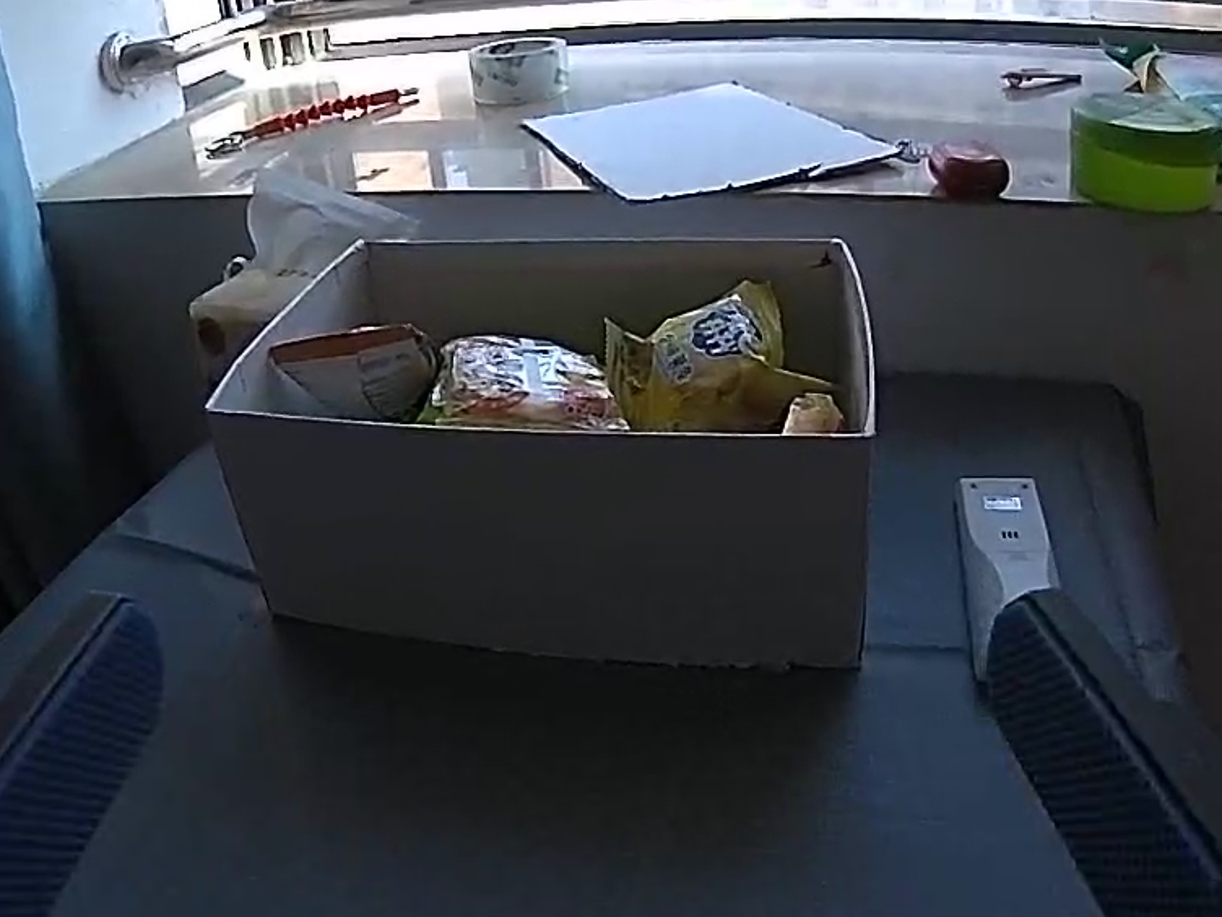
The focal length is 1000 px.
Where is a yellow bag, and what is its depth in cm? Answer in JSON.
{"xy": [714, 355], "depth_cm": 47.0}
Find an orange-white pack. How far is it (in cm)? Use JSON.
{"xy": [348, 371], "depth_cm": 49.7}
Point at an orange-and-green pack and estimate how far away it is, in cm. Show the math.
Position in the image: (527, 387)
Edge pixels: (438, 379), (612, 390)
Size in the image = sqrt((612 - 438)^2 + (390 - 379)^2) = 174 px
Real size ≈ 8.1 cm
Distance = focal length * real size / size in the image = 1000 * 8.1 / 174 = 46.6 cm
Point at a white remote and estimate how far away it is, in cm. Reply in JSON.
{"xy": [1009, 542], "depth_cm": 43.5}
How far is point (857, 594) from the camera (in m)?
0.382
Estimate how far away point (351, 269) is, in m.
0.588
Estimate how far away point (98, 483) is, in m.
0.844
